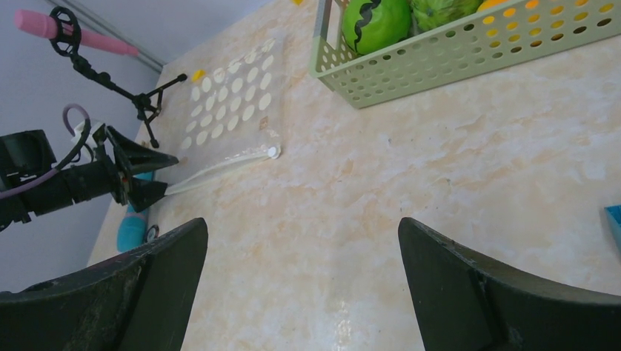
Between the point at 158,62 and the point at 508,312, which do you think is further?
the point at 158,62

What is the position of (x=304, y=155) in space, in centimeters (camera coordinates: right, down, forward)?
(-0.9, -2.6, 43.5)

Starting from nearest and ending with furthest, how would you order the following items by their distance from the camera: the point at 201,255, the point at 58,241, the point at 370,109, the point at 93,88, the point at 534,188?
the point at 201,255 → the point at 534,188 → the point at 370,109 → the point at 58,241 → the point at 93,88

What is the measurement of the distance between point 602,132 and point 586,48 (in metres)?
0.083

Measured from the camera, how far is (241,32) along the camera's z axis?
0.706 m

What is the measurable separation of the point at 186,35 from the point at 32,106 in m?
0.392

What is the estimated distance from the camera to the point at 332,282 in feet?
1.101

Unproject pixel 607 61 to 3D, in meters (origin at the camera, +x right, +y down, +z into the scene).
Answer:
(0.244, -0.094, 0.261)

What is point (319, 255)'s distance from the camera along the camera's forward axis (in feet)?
1.172

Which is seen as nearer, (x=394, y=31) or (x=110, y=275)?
(x=110, y=275)

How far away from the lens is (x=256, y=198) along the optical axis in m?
0.461

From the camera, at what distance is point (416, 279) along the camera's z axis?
12.4cm

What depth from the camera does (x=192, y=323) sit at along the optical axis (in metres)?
0.442

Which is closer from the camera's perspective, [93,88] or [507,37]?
[507,37]

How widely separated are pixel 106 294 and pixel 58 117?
902mm

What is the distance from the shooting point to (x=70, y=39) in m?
0.657

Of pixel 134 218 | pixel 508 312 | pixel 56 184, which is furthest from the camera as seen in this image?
pixel 134 218

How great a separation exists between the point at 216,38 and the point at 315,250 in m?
0.642

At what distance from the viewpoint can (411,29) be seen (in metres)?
0.374

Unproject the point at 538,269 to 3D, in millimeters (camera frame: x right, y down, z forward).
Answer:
(170, 71, 235)

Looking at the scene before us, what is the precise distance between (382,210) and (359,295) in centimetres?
8.7

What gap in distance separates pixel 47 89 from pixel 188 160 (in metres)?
0.439

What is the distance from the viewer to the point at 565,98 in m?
0.269
